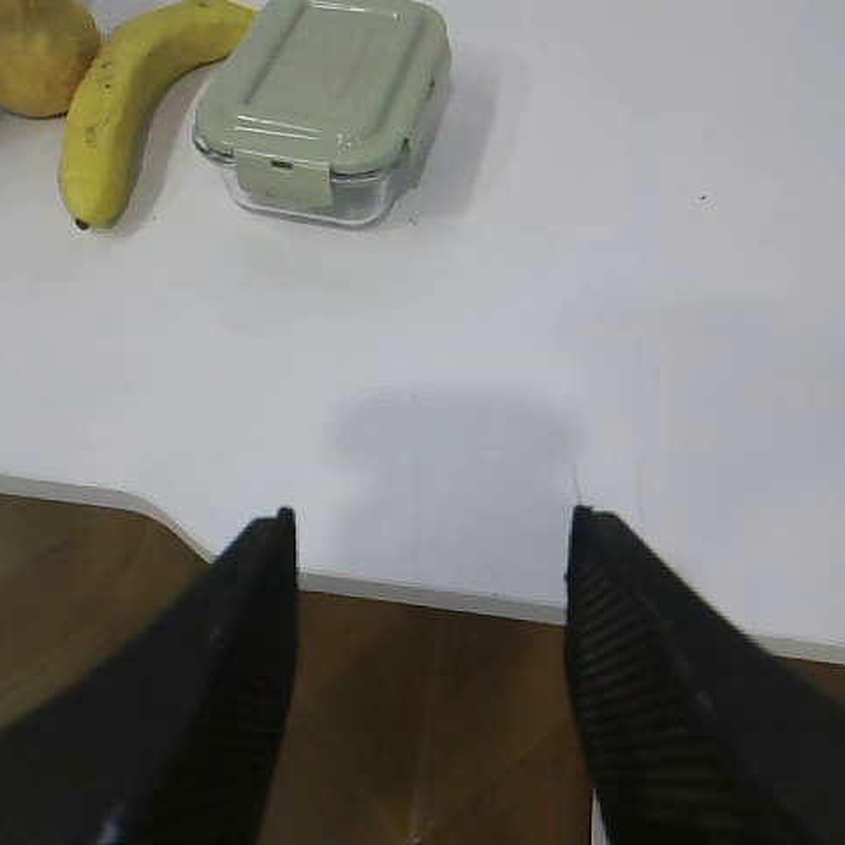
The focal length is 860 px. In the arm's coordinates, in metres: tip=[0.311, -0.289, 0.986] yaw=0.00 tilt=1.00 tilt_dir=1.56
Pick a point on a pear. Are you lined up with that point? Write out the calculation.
Pear: at (36, 48)
Where the gripper would land if lowered straight down: (413, 796)
Gap right in the image ≈ -0.195 m
Gap up in the image ≈ 0.355 m
Image right, in the arm's axes = (cos(yaw), sin(yaw)) = (cos(0.00), sin(0.00)) = (1.000, 0.000)
Image up, in the arm's axes = (-sin(yaw), cos(yaw)) = (0.000, 1.000)
Move = gap right × image right + gap up × image up = -0.195 × (1.000, 0.000) + 0.355 × (0.000, 1.000) = (-0.195, 0.355) m
Target = tip + move = (0.311, -0.289) + (-0.195, 0.355) = (0.116, 0.066) m
Distance to move = √((-0.195)² + 0.355²) = 0.405 m
Lined up (within 0.02 m)? 0.405 ≥ 0.02, so no
